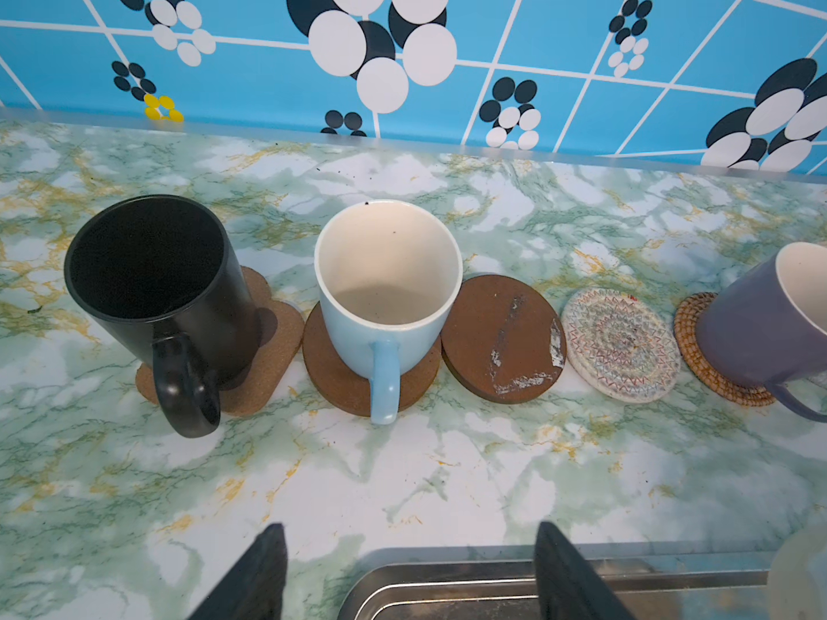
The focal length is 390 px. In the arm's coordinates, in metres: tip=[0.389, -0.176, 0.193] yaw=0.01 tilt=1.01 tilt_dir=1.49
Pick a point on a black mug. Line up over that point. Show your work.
Black mug: pixel (156, 279)
Where the gripper would land: (365, 560)
Error right in the picture: about -0.152 m
Error up in the picture: about 0.155 m
Picture right, in the arm's axes = (cos(yaw), sin(yaw)) = (cos(0.01), sin(0.01)) = (1.000, 0.010)
Picture up, in the arm's axes = (-sin(yaw), cos(yaw)) = (-0.010, 1.000)
Move = error right * picture right + error up * picture up = -0.152 * (1.000, 0.010) + 0.155 * (-0.010, 1.000) = (-0.154, 0.153) m
Target = tip + move = (0.389, -0.176) + (-0.154, 0.153) = (0.235, -0.023) m
Distance to move = sqrt((-0.154)^2 + 0.153^2) = 0.217 m
Already lined up (within 0.02 m)? 0.217 >= 0.02, so no
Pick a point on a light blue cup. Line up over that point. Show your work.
Light blue cup: pixel (386, 250)
Where the gripper would land: (365, 560)
Error right in the picture: about 0.002 m
Error up in the picture: about 0.167 m
Picture right, in the arm's axes = (cos(yaw), sin(yaw)) = (cos(0.01), sin(0.01)) = (1.000, 0.010)
Picture up, in the arm's axes = (-sin(yaw), cos(yaw)) = (-0.010, 1.000)
Move = error right * picture right + error up * picture up = 0.002 * (1.000, 0.010) + 0.167 * (-0.010, 1.000) = (0.000, 0.167) m
Target = tip + move = (0.389, -0.176) + (0.000, 0.167) = (0.389, -0.009) m
Distance to move = sqrt(0.000^2 + 0.167^2) = 0.167 m
Already lined up (within 0.02 m)? 0.167 >= 0.02, so no
